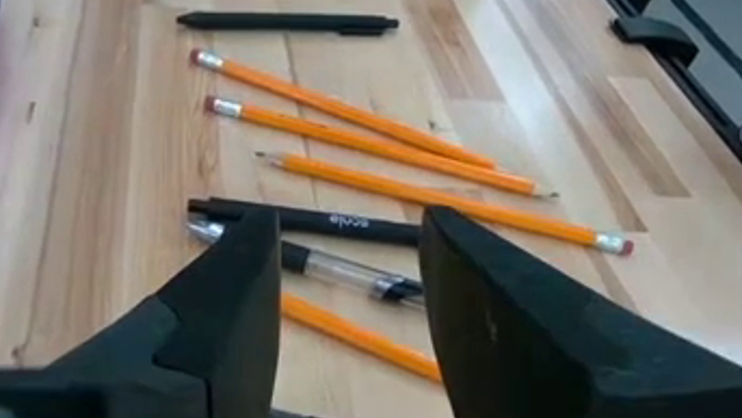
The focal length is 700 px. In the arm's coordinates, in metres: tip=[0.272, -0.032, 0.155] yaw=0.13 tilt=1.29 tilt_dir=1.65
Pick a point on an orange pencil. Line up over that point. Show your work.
Orange pencil: at (200, 57)
Where the gripper would land: below the picture
Gap right in the picture ~ -0.041 m
Gap up in the picture ~ 0.263 m
Picture right, in the arm's axes = (cos(yaw), sin(yaw)) = (cos(0.13), sin(0.13)) = (0.992, 0.130)
Picture up, in the arm's axes = (-sin(yaw), cos(yaw)) = (-0.130, 0.992)
Move = gap right * picture right + gap up * picture up = -0.041 * (0.992, 0.130) + 0.263 * (-0.130, 0.992) = (-0.075, 0.256) m
Target = tip + move = (0.272, -0.032) + (-0.075, 0.256) = (0.197, 0.224) m
Length of the move = sqrt((-0.075)**2 + 0.256**2) = 0.267 m
Lined up already (within 0.02 m)? 0.267 >= 0.02, so no
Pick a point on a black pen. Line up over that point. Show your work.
Black pen: at (340, 226)
Where the gripper would land: below the picture
Gap right in the picture ~ 0.036 m
Gap up in the picture ~ 0.150 m
Picture right, in the arm's axes = (cos(yaw), sin(yaw)) = (cos(0.13), sin(0.13)) = (0.992, 0.130)
Picture up, in the arm's axes = (-sin(yaw), cos(yaw)) = (-0.130, 0.992)
Move = gap right * picture right + gap up * picture up = 0.036 * (0.992, 0.130) + 0.150 * (-0.130, 0.992) = (0.016, 0.153) m
Target = tip + move = (0.272, -0.032) + (0.016, 0.153) = (0.288, 0.121) m
Length of the move = sqrt(0.016**2 + 0.153**2) = 0.154 m
Lined up already (within 0.02 m)? 0.154 >= 0.02, so no
